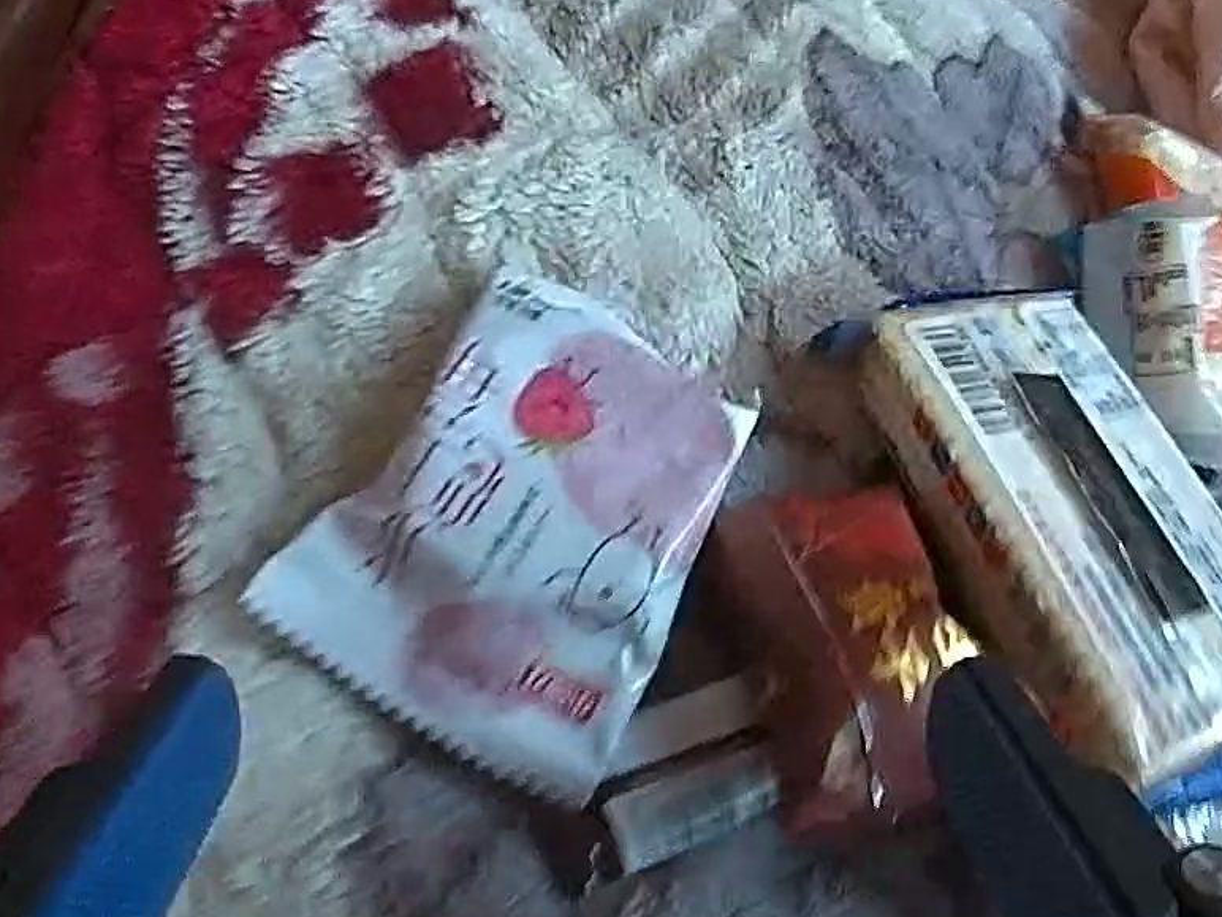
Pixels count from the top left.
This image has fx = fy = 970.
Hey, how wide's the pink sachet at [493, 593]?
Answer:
about 5.2 centimeters
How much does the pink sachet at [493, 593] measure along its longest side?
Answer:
about 7.3 centimeters
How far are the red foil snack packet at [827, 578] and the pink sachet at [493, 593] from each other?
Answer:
about 5.3 centimeters
